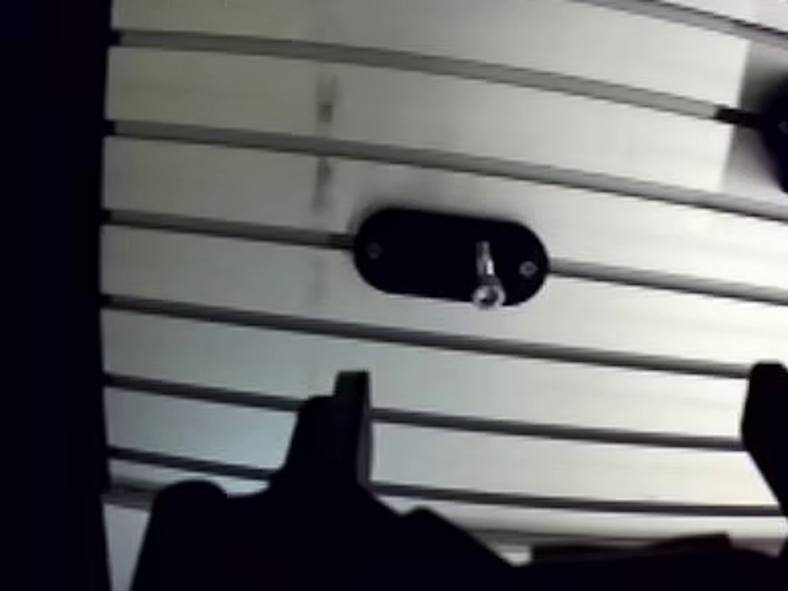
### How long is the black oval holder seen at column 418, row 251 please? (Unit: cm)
10.7

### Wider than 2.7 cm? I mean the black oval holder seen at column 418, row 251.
yes

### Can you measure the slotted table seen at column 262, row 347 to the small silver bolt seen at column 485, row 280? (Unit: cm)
14.0

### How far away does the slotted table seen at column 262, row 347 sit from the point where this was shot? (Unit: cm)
43.6

